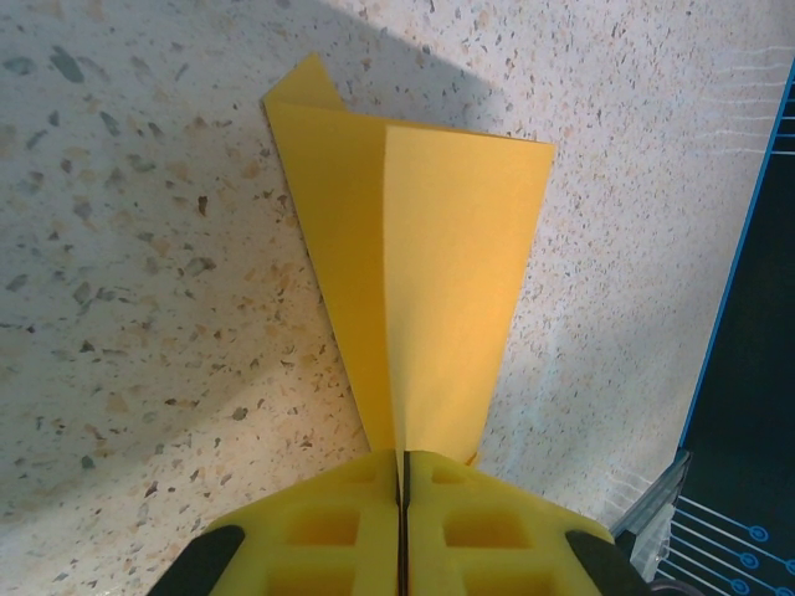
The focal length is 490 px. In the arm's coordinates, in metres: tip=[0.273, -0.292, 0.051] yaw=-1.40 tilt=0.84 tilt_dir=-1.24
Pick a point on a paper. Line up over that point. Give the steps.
Paper: at (435, 273)
Spot straight below the gripper: (283, 397)
Gap right in the picture ≈ 0.051 m
Gap up in the picture ≈ 0.022 m
Picture right, in the arm's axes = (cos(yaw), sin(yaw)) = (cos(-1.40), sin(-1.40)) = (0.170, -0.985)
Picture up, in the arm's axes = (-sin(yaw), cos(yaw)) = (0.985, 0.170)
Move = gap right × picture right + gap up × picture up = 0.051 × (0.170, -0.985) + 0.022 × (0.985, 0.170) = (0.030, -0.046) m
New position = tip + move = (0.273, -0.292) + (0.030, -0.046) = (0.303, -0.338) m
Distance to move = √(0.030² + (-0.046)²) = 0.055 m
Lined up before moving (within 0.02 m)? 0.055 ≥ 0.02, so no
